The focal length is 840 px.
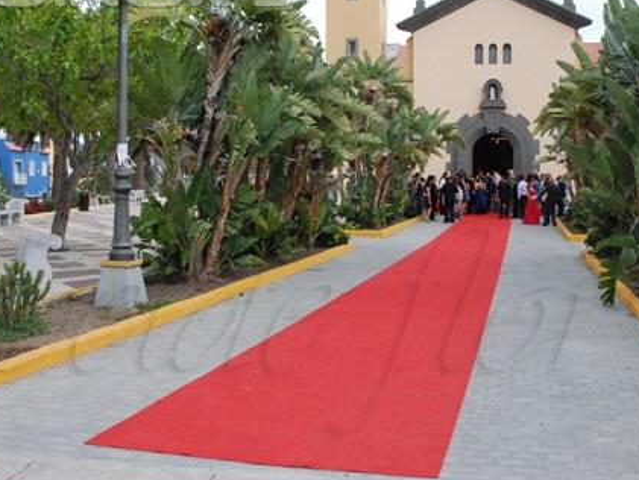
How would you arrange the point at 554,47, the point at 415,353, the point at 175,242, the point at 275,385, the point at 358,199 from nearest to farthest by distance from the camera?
the point at 275,385
the point at 415,353
the point at 175,242
the point at 358,199
the point at 554,47

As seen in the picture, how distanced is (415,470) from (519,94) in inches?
1481

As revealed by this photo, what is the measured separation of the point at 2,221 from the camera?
2724 cm

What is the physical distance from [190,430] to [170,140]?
247 inches

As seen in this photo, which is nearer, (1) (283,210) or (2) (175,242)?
(2) (175,242)

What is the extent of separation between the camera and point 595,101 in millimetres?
12998

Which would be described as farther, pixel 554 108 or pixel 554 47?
pixel 554 47

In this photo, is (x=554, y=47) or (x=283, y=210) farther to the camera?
(x=554, y=47)

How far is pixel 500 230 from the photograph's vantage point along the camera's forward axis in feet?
78.2

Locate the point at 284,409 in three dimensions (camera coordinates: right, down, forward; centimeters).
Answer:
(-24, 118, 592)

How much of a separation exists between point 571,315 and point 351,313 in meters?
2.57

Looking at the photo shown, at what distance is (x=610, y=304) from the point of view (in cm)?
1034

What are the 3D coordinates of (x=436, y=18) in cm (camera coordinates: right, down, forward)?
(576, -1087, 4110)

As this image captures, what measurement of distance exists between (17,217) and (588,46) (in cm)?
3273

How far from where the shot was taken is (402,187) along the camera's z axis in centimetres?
2745

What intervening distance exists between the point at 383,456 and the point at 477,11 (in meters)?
38.5

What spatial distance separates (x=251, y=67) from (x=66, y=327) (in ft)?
16.4

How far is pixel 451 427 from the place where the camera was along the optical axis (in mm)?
5511

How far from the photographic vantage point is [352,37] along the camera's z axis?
43168 mm

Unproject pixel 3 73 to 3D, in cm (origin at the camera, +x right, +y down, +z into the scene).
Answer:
(-523, -276, 1405)

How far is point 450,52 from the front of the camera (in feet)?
134

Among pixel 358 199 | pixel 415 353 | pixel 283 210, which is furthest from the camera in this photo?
pixel 358 199

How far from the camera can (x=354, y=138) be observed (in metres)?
16.8
